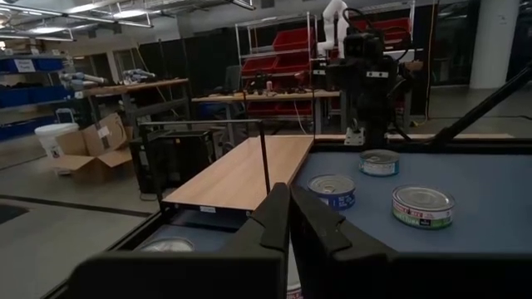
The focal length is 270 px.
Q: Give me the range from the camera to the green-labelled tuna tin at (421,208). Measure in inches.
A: The green-labelled tuna tin at (421,208) sits about 15.0 in away.
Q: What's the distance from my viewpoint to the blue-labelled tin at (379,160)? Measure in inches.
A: Maybe 22.4 in.
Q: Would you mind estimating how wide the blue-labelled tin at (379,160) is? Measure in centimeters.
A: About 7.7 cm across.
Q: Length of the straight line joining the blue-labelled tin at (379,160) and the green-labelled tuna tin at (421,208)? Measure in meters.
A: I get 0.199 m.
